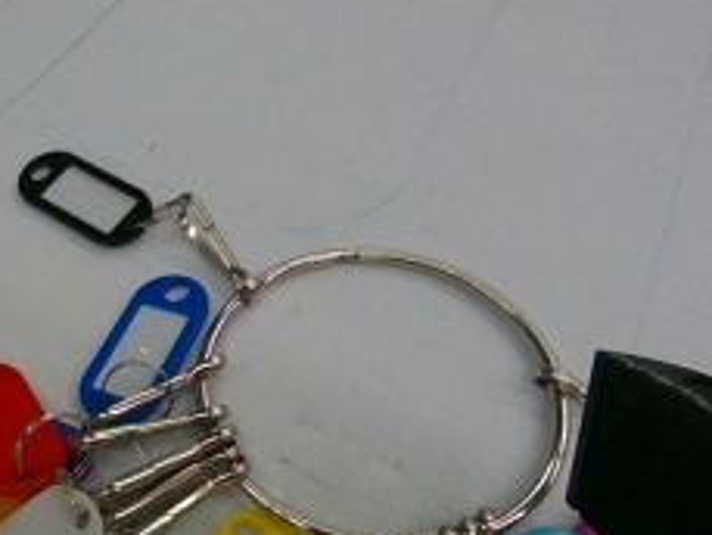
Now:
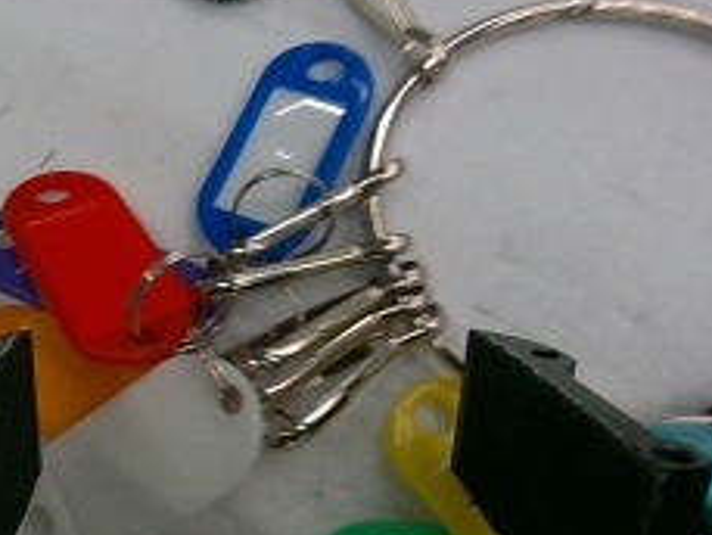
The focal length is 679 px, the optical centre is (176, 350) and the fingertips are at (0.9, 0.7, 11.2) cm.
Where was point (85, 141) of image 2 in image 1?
[4, 341]
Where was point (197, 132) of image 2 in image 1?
[84, 335]
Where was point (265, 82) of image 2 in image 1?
[135, 301]
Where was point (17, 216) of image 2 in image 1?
out of view
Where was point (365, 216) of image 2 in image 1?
[197, 393]
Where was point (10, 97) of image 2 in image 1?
out of view
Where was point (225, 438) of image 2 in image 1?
out of view
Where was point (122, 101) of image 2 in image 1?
[33, 313]
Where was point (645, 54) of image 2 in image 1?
[398, 286]
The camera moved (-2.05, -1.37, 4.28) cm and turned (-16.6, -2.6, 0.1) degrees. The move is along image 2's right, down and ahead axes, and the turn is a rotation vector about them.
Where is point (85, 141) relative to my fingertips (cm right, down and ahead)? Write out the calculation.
Match in image 1: (4, 341)
Lens distortion: small
With the camera's turn undone = (4, 341) rotated by (16.6, 2.6, -0.1) degrees = (29, 139)
Parallax in x = 29 - 85 = -56 px
Pixels from centre = 29 - 176 = -147 px
Depth = (focal length * move right - pixels from centre * move ahead) / parallax = (679 * (-2.05) - (-147) * 4.28) / (-56) = (-1391.95 - (-629.16)) / (-56) = -762.79 / (-56) = 13.6 cm
Right of the camera = (x - centre x) * depth / focal length = (85 - 176) * 13.6 / 679 = -1.8 cm
Down from the camera = (y - centre y) * depth / focal length = (141 - 350) * 13.6 / 679 = -4.2 cm
From the fingertips = (right, down, depth) - fingertips = (-1.8, -4.2, 13.6) - (0.9, 0.7, 11.2) = (-2.7, -4.9, 2.4) cm
If I closed now, would that point be between the fingertips? no
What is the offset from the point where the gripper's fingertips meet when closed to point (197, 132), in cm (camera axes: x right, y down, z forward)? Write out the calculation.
Match in image 1: (84, 335)
Lens distortion: small
With the camera's turn undone = (84, 335) rotated by (16.6, 2.6, -0.1) degrees = (111, 132)
Parallax in x = 111 - 197 = -86 px
Pixels from centre = 111 - 176 = -65 px
Depth = (focal length * move right - pixels from centre * move ahead) / parallax = (679 * (-2.05) - (-65) * 4.28) / (-86) = (-1391.95 - (-278.2)) / (-86) = -1113.75 / (-86) = 13.0 cm
Right of the camera = (x - centre x) * depth / focal length = (197 - 176) * 13.0 / 679 = 0.4 cm
Down from the camera = (y - centre y) * depth / focal length = (132 - 350) * 13.0 / 679 = -4.2 cm
From the fingertips = (right, down, depth) - fingertips = (0.4, -4.2, 13.0) - (0.9, 0.7, 11.2) = (-0.5, -4.9, 1.8) cm
If I closed now, would that point be between the fingertips? no
